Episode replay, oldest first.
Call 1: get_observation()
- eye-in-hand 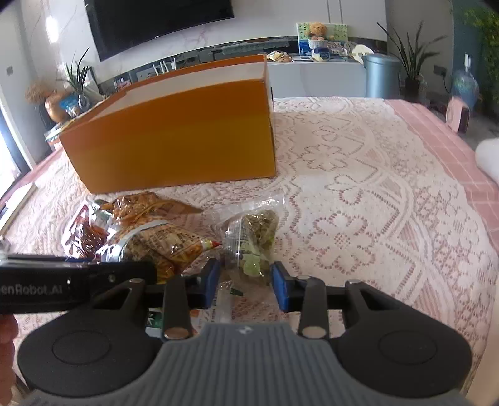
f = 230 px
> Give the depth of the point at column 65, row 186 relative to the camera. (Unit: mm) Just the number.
366
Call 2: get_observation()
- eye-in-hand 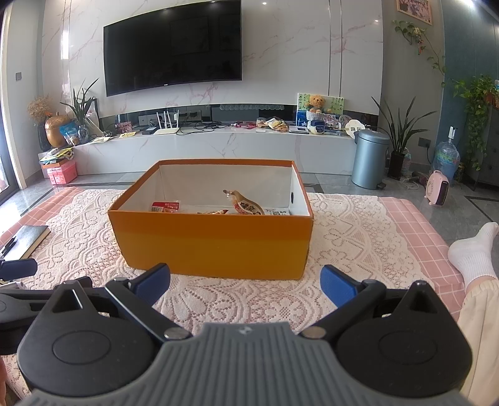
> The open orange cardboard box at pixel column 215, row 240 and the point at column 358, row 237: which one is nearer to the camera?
open orange cardboard box at pixel column 215, row 240
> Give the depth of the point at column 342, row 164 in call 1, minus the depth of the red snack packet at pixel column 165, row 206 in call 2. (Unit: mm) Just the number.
-165
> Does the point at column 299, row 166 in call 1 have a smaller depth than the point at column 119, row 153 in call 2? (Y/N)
Y
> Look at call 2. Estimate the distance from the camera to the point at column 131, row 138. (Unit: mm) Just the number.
1654
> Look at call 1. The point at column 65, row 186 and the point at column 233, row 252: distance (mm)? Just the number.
434
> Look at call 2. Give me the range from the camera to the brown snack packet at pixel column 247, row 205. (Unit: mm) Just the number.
382
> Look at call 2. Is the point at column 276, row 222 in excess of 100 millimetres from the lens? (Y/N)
Y
